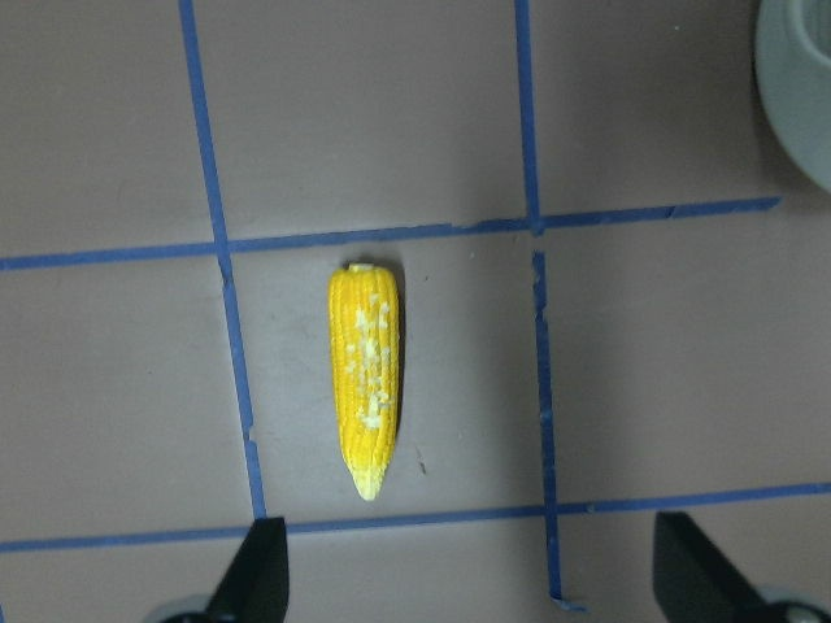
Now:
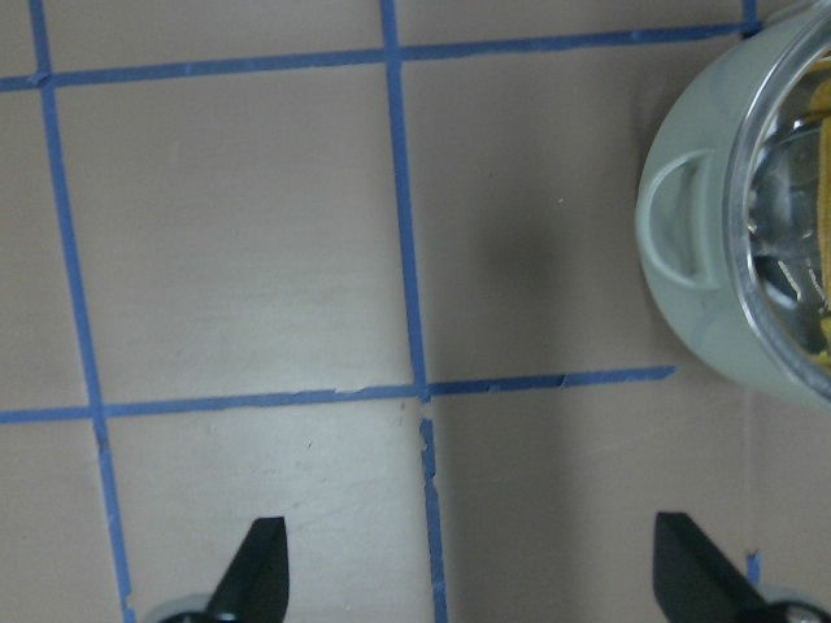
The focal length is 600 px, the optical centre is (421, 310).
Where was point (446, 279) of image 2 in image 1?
[562, 110]
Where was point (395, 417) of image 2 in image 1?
[508, 250]
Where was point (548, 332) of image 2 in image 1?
[660, 163]
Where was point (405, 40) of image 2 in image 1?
out of view
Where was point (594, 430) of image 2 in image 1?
[699, 260]
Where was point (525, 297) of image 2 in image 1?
[639, 128]
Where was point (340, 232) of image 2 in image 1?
[460, 63]
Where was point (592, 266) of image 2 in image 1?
[707, 96]
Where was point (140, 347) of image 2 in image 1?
[264, 182]
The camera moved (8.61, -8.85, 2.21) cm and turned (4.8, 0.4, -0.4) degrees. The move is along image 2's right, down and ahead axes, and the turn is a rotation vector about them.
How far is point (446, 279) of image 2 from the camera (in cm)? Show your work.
Match in image 1: (562, 110)
Lens distortion: small
With the camera's turn undone = (562, 110) rotated by (-4.8, -0.4, 0.4) degrees = (555, 166)
Parallax in y = 166 - 279 = -113 px
Pixels from centre = 166 - 310 = -144 px
Depth = (focal length * move down - pixels from centre * move ahead) / parallax = (600 * (-8.85) - (-144) * 2.21) / (-113) = (-5310 - (-318.24)) / (-113) = -4991.76 / (-113) = 44.2 cm
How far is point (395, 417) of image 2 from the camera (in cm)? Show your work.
Match in image 1: (508, 250)
Lens distortion: small
With the camera's turn undone = (508, 250) rotated by (-4.8, -0.4, 0.4) degrees = (504, 301)
Parallax in y = 301 - 417 = -116 px
Pixels from centre = 301 - 310 = -9 px
Depth = (focal length * move down - pixels from centre * move ahead) / parallax = (600 * (-8.85) - (-9) * 2.21) / (-116) = (-5310 - (-19.89)) / (-116) = -5290.11 / (-116) = 45.6 cm
